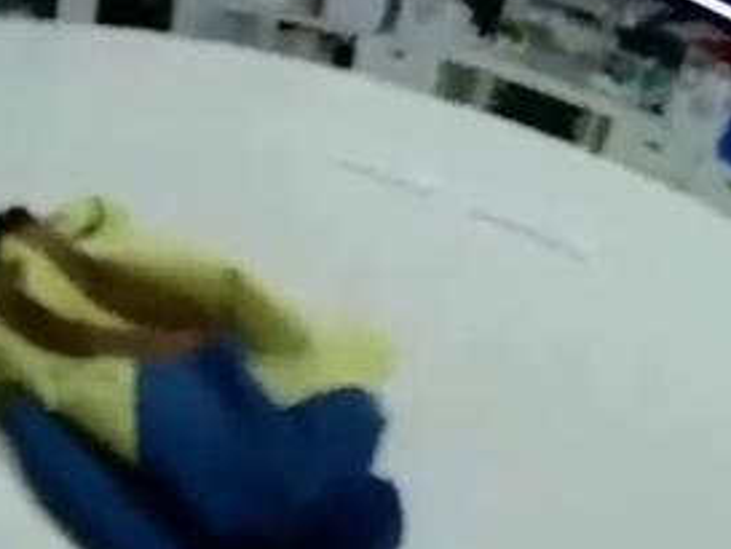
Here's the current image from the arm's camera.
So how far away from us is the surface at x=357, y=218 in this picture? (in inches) 19.1 inches
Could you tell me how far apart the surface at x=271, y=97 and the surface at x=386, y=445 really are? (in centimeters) 68.5 centimeters
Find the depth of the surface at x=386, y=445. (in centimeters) 25.7 centimeters
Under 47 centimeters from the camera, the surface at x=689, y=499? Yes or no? yes
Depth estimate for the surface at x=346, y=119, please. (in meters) 0.797 meters
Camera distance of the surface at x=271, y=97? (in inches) 32.5 inches
